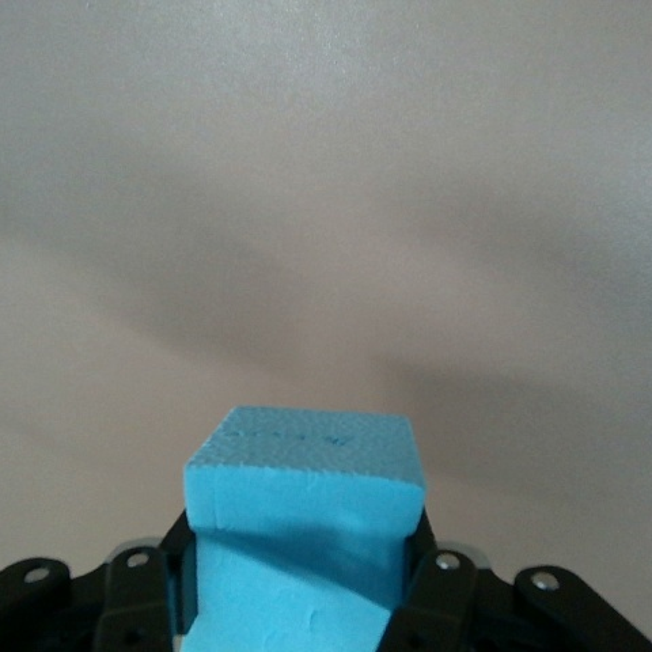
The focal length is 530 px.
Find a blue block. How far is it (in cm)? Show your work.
Location: (304, 499)
Endpoints: (193, 529), (411, 531)
Apparent span = √((411 - 193)² + (531 - 529)²) = 218 px
Physical span ≈ 5.3 cm
Depth = focal length × physical span / apparent span = 530 × 5.3 / 218 = 12.9 cm
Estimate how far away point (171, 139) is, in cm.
26.6
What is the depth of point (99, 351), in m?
0.321
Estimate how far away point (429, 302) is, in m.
0.277
